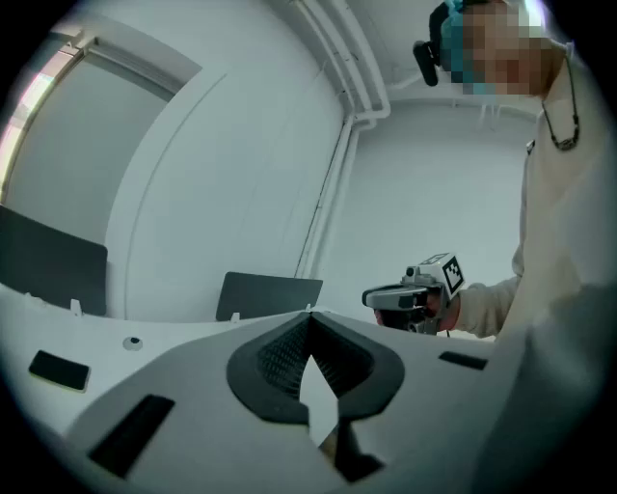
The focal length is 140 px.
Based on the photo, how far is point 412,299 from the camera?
0.202 m

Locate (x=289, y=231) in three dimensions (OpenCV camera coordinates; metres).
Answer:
(-0.126, -0.077, 0.978)

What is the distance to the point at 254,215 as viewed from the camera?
0.747m

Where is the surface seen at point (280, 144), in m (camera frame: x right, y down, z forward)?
(-0.170, -0.591, 0.771)

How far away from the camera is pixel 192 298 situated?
1.745 feet

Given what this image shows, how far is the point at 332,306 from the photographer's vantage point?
3.909 ft

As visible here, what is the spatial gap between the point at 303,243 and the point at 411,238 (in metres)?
0.855

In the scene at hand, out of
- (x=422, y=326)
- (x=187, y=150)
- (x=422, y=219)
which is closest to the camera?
(x=422, y=326)

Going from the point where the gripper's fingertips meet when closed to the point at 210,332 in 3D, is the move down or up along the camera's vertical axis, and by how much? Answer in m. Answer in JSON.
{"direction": "down", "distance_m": 0.316}

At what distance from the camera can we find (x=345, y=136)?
124.8cm

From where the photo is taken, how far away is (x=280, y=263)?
95.8 centimetres

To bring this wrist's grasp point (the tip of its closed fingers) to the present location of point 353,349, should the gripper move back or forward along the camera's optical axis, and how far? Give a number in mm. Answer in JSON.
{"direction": "back", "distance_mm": 51}

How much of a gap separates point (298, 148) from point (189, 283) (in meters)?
1.013

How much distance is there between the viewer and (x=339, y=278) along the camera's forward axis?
3.994 feet

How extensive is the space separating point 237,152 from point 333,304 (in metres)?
1.263

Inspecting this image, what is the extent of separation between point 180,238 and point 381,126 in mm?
2104

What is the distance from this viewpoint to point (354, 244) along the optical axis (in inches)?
48.23

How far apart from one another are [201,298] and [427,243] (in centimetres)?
148.2

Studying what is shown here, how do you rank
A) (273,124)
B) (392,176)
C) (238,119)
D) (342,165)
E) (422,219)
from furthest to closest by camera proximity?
(342,165) → (392,176) → (422,219) → (273,124) → (238,119)

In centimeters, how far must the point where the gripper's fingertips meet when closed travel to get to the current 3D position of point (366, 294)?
15.8

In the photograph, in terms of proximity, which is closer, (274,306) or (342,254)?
(274,306)

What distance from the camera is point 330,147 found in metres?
1.179

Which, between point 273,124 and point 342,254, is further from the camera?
point 342,254

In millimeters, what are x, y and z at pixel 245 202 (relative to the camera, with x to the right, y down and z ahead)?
(-317, -203, 686)

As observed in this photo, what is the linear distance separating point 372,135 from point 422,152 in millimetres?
604

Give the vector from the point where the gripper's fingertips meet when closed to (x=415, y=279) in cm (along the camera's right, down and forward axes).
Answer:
(19.3, 1.7, 12.4)

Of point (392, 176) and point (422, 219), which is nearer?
point (422, 219)
